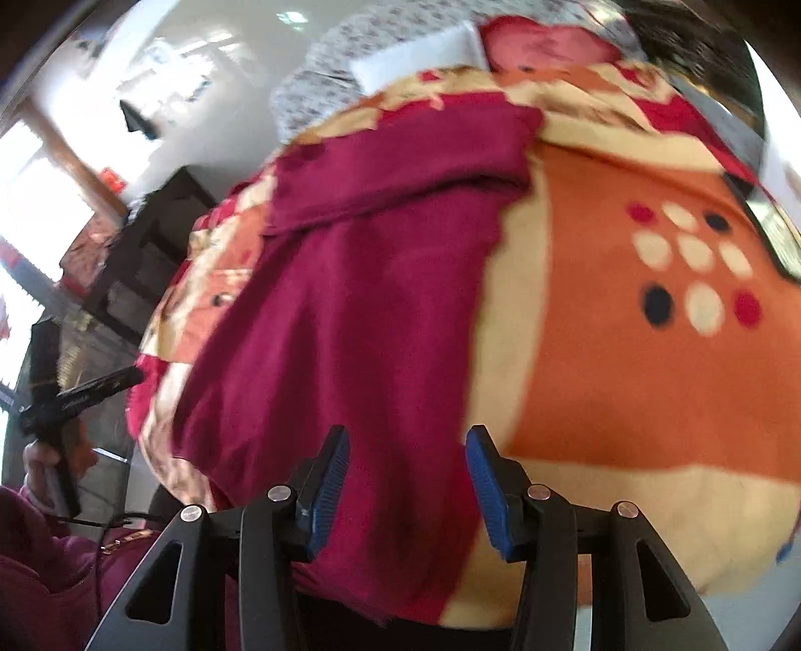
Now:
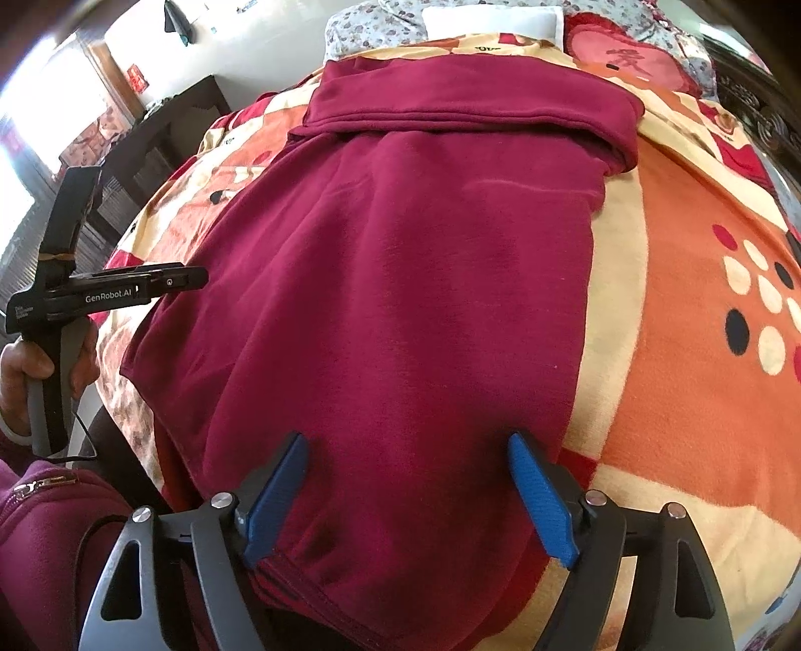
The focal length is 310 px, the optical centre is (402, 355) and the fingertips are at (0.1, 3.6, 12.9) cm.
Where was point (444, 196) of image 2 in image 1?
[377, 276]
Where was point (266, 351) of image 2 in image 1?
[272, 421]
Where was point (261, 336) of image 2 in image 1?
[271, 410]
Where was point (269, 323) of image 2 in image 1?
[274, 400]
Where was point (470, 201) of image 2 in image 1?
[395, 276]
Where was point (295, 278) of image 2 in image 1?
[283, 367]
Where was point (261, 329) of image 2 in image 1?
[270, 405]
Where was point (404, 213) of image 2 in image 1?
[350, 300]
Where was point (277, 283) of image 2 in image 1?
[272, 372]
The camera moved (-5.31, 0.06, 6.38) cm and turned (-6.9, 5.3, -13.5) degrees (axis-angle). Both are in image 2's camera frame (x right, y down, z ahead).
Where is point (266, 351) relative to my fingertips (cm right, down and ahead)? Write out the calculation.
Same point in image 1: (272, 421)
Lens distortion: too large to triangulate
Depth ≈ 13.9 cm
Right of the camera ≈ -6.6 cm
Down from the camera ≈ -0.2 cm
From the fingertips = (right, down, depth) - fingertips = (-6.6, -0.2, 13.9) - (0.1, 3.6, 12.9) = (-6.7, -3.8, 1.0) cm
Between the fingers? no
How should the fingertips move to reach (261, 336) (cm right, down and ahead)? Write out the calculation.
Same point in image 1: (271, 410)
Lens distortion: too large to triangulate
Depth ≈ 14.1 cm
Right of the camera ≈ -7.0 cm
Down from the camera ≈ -0.9 cm
From the fingertips = (right, down, depth) - fingertips = (-7.0, -0.9, 14.1) - (0.1, 3.6, 12.9) = (-7.1, -4.5, 1.2) cm
Between the fingers? no
